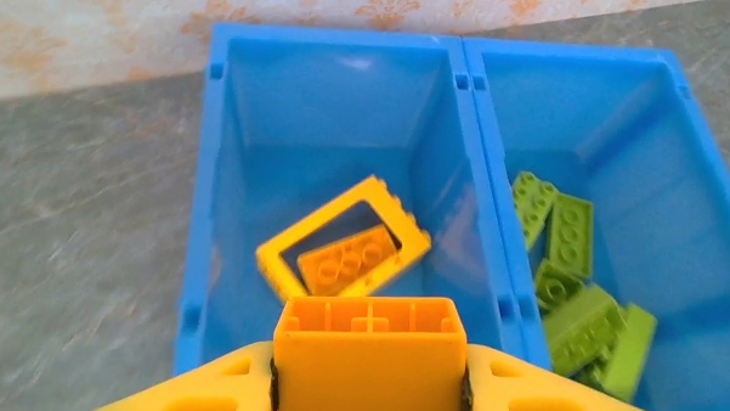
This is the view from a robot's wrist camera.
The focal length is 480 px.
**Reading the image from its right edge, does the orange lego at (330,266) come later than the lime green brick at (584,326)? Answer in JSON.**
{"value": "yes"}

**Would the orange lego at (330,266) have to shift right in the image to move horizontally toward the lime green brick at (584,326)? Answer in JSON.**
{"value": "yes"}

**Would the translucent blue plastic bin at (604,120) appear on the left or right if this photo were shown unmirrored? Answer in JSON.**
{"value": "right"}

